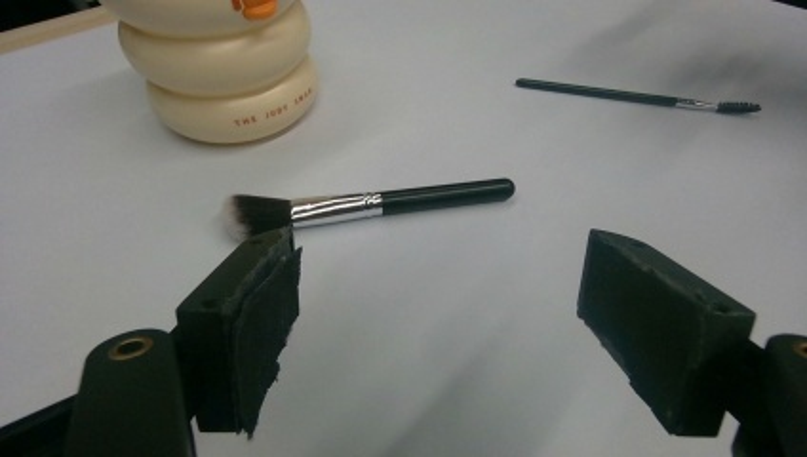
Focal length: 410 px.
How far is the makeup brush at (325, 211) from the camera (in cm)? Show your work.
Real size ≈ 14.5 cm
Endpoints: (225, 217), (500, 201)
Size in pixels = √((500 − 225)² + (217 − 201)²) = 275 px
Depth = focal length × real size ÷ size in pixels = 410 × 14.5 ÷ 275 = 21.6 cm
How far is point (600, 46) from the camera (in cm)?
35.3
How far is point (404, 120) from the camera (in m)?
0.275
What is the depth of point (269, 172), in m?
0.239
